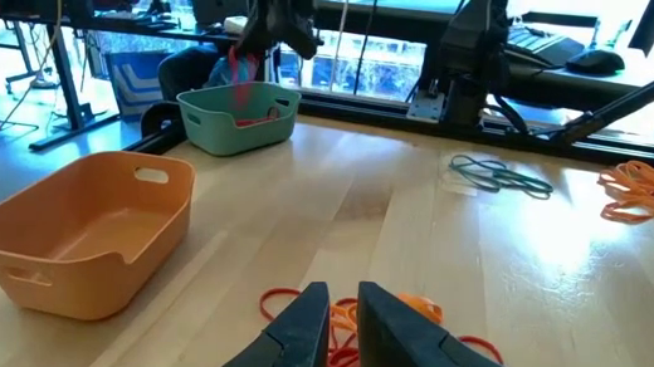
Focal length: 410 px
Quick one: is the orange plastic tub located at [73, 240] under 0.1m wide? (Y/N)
N.
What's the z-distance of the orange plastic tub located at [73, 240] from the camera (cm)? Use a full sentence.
Relative to the camera, the orange plastic tub located at [73, 240] sits at a depth of 33.6cm.
